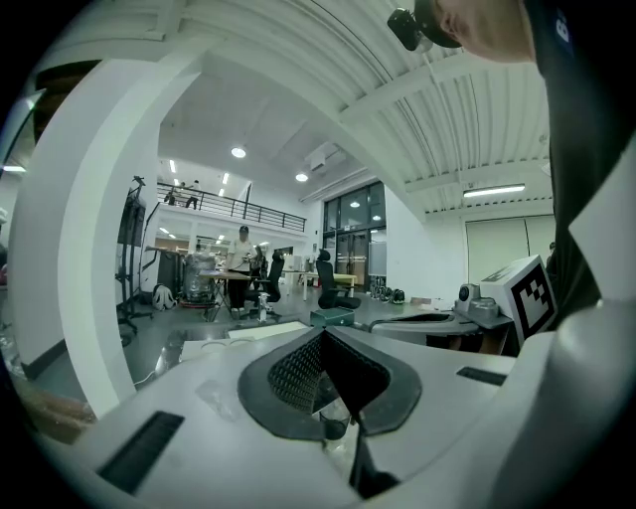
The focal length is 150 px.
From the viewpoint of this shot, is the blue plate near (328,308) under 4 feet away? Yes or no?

No blue plate in this image

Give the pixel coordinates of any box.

(330,317)

